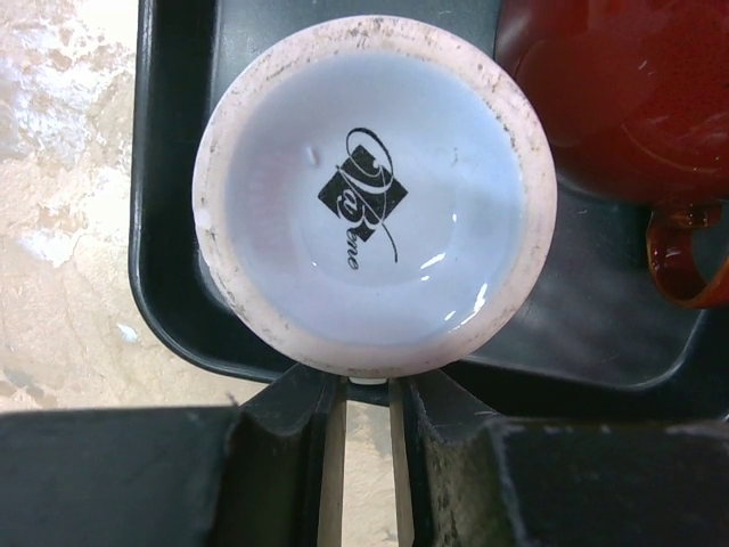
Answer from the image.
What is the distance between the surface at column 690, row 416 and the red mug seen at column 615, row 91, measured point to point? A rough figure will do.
6 in
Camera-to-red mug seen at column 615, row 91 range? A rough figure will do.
4 in
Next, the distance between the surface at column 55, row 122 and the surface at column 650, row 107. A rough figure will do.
8 in
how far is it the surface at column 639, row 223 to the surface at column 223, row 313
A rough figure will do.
7 in
